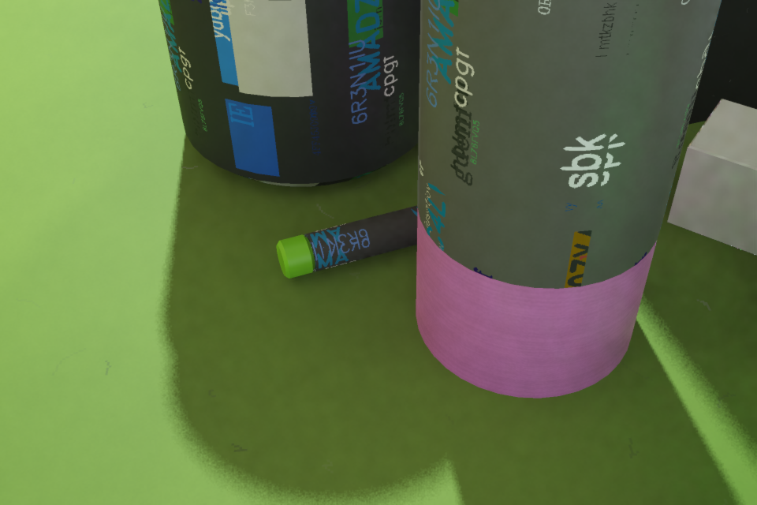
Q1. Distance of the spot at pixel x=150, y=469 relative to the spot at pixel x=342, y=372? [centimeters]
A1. 5.4

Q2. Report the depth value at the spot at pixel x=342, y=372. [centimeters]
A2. 23.5

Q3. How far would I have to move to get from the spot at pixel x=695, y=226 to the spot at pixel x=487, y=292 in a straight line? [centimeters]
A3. 9.7

